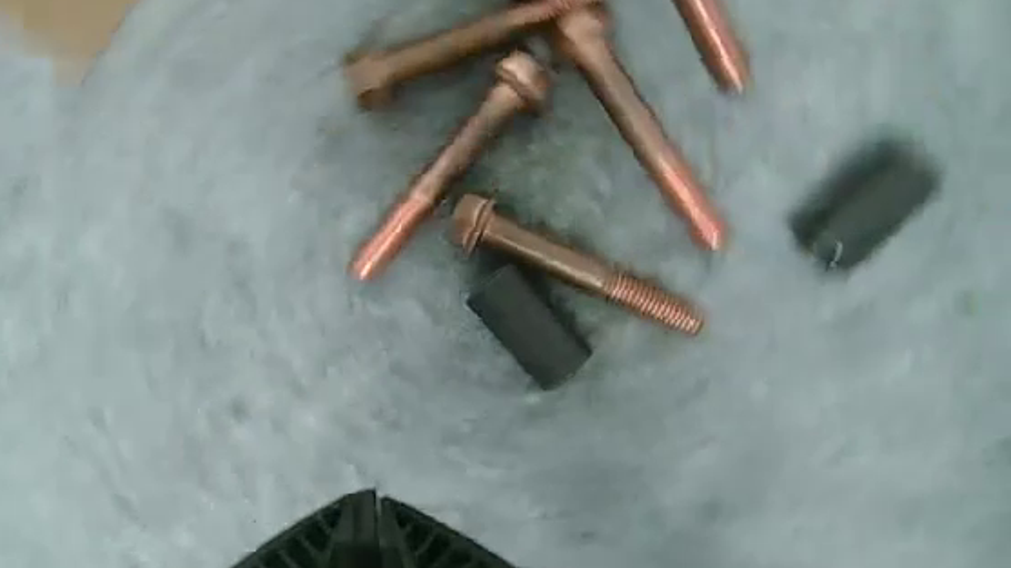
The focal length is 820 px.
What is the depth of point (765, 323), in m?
0.23
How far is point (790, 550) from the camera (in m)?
0.23
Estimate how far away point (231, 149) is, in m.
0.24
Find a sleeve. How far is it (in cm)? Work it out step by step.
Pixel: (527, 322)
Edge pixels: (502, 345), (550, 302)
Size in pixels = √((550 − 502)² + (345 − 302)²) = 64 px
True size ≈ 1.8 cm
Depth = focal length × true size / size in pixels = 820 × 1.8 / 64 = 23.1 cm
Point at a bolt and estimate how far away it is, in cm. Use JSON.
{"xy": [576, 271], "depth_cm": 22.5}
